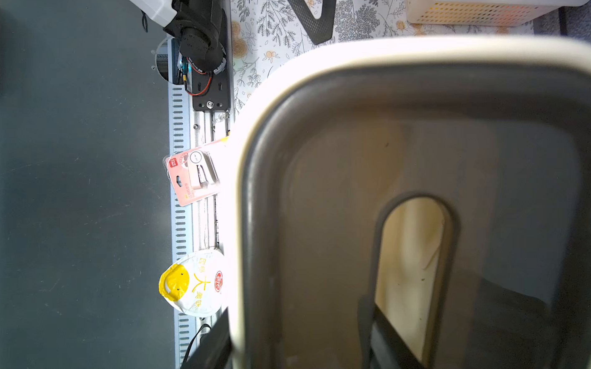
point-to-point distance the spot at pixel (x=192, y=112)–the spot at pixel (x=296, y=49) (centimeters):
25.3
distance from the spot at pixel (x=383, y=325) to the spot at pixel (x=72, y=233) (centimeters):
56.3
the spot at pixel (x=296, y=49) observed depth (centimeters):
45.7
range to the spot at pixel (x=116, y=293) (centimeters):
40.4
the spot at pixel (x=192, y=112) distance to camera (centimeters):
43.5
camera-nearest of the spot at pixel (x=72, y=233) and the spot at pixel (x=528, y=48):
spot at pixel (x=528, y=48)
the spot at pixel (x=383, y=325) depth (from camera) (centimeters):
7.5
